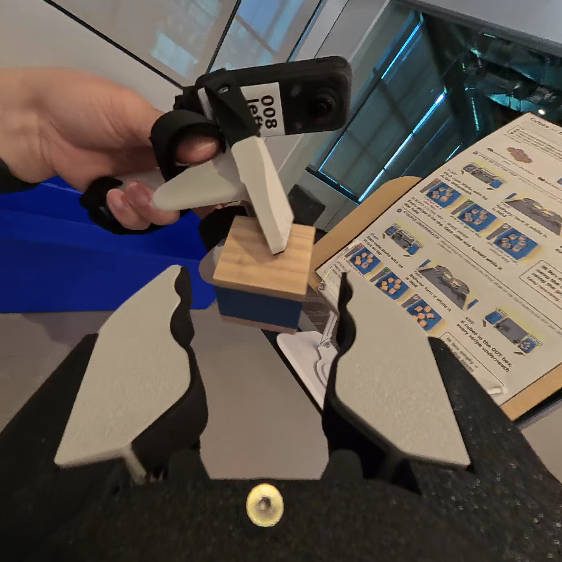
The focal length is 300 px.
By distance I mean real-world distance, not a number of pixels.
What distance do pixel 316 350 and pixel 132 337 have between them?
21.02 inches

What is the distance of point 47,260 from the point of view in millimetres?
266

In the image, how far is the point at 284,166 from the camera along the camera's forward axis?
357.2 cm

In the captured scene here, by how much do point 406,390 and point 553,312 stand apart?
41.1cm

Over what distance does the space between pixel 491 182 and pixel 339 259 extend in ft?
0.768

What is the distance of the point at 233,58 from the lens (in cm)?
280.4

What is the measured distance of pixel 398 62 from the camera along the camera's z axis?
403.2 centimetres

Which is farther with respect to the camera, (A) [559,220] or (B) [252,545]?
(A) [559,220]

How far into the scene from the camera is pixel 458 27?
3367 millimetres

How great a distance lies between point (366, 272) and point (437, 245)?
0.100 metres

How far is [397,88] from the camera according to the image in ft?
14.216

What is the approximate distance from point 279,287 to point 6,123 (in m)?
0.187

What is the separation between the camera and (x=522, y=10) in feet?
7.665

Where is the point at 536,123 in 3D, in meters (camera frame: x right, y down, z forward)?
(0.396, -0.242, 0.506)

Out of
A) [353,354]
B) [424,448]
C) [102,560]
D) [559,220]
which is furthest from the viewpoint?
[559,220]

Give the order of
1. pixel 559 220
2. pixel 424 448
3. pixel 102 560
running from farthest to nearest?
pixel 559 220 > pixel 424 448 > pixel 102 560

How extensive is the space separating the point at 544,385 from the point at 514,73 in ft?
14.415

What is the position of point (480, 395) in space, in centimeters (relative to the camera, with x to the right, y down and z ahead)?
(4.7, 2.7, 7.3)

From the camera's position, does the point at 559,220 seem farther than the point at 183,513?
Yes

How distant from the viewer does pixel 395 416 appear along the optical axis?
2.64 inches

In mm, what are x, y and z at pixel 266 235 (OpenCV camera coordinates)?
(-6, -19, 129)

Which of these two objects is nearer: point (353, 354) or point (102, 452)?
point (102, 452)

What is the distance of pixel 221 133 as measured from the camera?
156 mm
